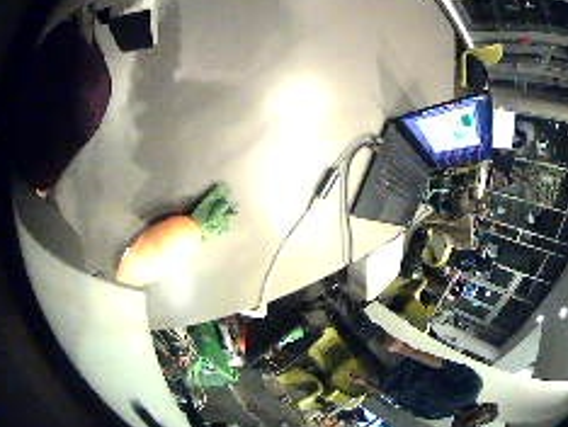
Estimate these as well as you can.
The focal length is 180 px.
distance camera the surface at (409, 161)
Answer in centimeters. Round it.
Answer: 43 cm
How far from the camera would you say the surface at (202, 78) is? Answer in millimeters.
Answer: 198 mm
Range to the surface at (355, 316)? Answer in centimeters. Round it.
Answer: 112 cm
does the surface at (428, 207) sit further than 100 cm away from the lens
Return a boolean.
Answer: false
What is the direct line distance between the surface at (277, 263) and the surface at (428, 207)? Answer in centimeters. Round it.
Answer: 72 cm
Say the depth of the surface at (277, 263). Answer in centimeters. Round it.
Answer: 37 cm
